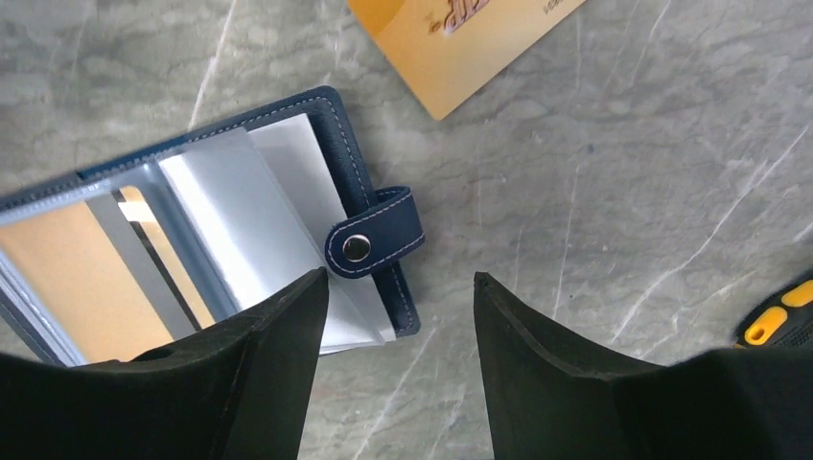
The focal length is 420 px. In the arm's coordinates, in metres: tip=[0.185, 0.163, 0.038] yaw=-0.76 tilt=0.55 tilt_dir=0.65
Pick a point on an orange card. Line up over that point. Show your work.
Orange card: pixel (447, 40)
Spot straight below the gripper: (393, 246)
Gap right in the image ~ 0.020 m
Gap up in the image ~ 0.082 m
Image right, in the arm's axes = (cos(yaw), sin(yaw)) = (cos(-0.76), sin(-0.76)) = (0.725, -0.689)
Image up, in the arm's axes = (-sin(yaw), cos(yaw)) = (0.689, 0.725)
Move = gap right * image right + gap up * image up = 0.020 * (0.725, -0.689) + 0.082 * (0.689, 0.725) = (0.071, 0.046) m
Goal = tip + move = (0.185, 0.163) + (0.071, 0.046) = (0.256, 0.209) m
Length of the move = sqrt(0.071**2 + 0.046**2) = 0.085 m
Already lined up (within 0.02 m)? 0.085 >= 0.02, so no
